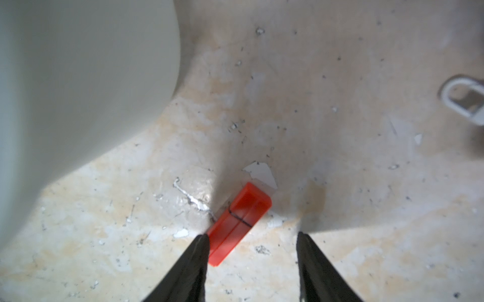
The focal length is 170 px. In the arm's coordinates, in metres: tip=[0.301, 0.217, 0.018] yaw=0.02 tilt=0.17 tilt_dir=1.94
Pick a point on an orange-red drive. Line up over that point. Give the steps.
Orange-red drive: pixel (251, 204)
Going straight down, the gripper lands at: (247, 231)
Error right in the picture ≈ 0.002 m
Error up in the picture ≈ 0.023 m
Picture right, in the arm's axes = (cos(yaw), sin(yaw)) = (cos(0.02), sin(0.02)) = (1.000, 0.020)
Picture up, in the arm's axes = (-sin(yaw), cos(yaw)) = (-0.020, 1.000)
Move = error right · picture right + error up · picture up = 0.002 · (1.000, 0.020) + 0.023 · (-0.020, 1.000) = (0.002, 0.023) m
Target = tip + move = (0.301, 0.217) + (0.002, 0.023) = (0.303, 0.240) m
Distance to move = √(0.002² + 0.023²) = 0.023 m
Lined up before moving (within 0.02 m)? 0.023 ≥ 0.02, so no
